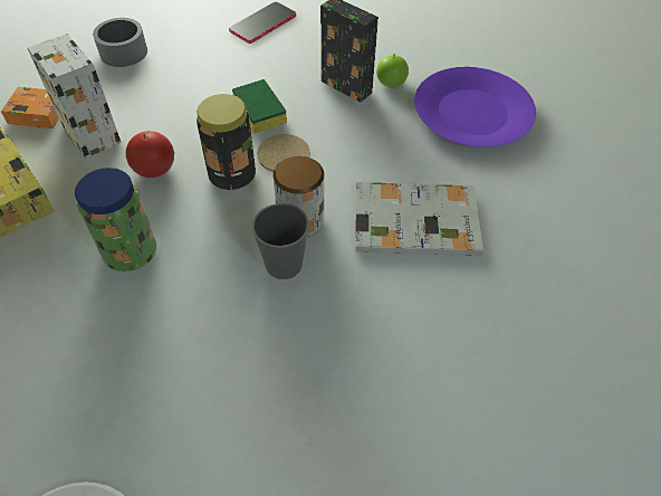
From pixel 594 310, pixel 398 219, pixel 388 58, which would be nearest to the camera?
pixel 594 310

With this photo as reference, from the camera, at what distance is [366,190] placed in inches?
38.96

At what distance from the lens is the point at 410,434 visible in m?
0.764

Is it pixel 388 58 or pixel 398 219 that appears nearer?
pixel 398 219

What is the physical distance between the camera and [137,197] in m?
0.834

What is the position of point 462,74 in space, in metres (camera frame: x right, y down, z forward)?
(0.253, -0.332, 1.170)

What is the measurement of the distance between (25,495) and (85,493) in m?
0.079

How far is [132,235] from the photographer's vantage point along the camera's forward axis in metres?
0.849

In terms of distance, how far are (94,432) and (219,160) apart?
428mm

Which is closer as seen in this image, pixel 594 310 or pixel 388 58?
pixel 594 310

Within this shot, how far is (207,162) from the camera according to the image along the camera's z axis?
971mm

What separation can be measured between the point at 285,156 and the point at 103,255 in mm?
343

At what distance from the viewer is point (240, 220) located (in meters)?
0.968

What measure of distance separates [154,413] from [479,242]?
0.522m

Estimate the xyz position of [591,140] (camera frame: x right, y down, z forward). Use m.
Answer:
(0.463, -0.192, 1.087)

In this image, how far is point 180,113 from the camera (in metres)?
1.118

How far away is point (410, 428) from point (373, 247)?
27.7 cm

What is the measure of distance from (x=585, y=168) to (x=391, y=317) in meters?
0.459

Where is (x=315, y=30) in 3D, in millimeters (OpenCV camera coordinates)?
(-31, -453, 1277)

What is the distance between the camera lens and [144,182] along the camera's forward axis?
101.5 cm

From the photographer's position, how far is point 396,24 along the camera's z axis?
4.247ft

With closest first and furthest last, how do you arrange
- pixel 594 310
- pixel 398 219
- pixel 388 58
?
pixel 594 310
pixel 398 219
pixel 388 58
